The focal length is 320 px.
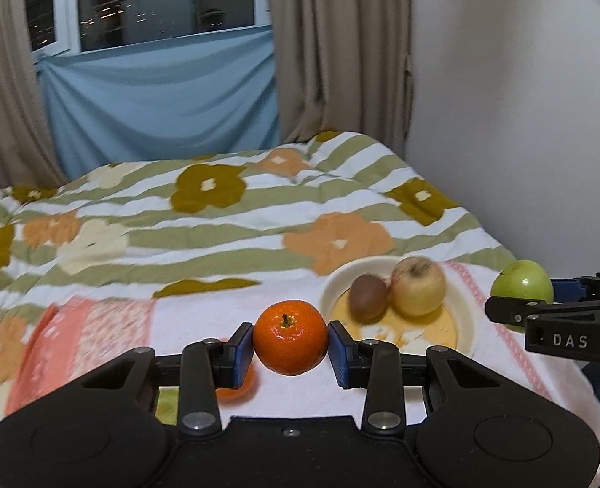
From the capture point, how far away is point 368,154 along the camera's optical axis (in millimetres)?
1142

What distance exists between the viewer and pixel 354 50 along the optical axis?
113.6 cm

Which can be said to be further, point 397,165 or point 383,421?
point 397,165

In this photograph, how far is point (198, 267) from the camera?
73.7 cm

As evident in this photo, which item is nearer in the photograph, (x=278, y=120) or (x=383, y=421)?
(x=383, y=421)

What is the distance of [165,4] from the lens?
1.043 meters

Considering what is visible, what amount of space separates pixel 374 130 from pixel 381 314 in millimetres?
1302

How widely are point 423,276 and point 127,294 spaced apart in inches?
25.92

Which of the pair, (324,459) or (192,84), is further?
(192,84)

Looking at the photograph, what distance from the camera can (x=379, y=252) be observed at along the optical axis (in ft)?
2.553

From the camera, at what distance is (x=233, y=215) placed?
34.89 inches

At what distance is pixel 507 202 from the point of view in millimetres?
930

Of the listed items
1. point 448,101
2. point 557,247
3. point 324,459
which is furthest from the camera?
point 448,101

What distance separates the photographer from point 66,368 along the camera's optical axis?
29.5 centimetres

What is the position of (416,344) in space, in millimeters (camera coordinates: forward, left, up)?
(341, -139, -118)

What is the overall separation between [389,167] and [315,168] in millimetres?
287

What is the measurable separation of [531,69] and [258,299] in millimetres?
1029

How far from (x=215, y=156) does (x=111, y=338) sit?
42.68 inches

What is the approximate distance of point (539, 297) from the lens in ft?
0.573

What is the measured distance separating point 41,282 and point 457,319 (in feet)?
3.271

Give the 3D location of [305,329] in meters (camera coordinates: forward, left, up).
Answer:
(0.130, -0.002, -0.036)

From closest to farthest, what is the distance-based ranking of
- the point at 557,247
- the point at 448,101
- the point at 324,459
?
1. the point at 324,459
2. the point at 557,247
3. the point at 448,101

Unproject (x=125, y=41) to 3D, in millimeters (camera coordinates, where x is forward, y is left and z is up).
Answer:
(1074, 800, 962)
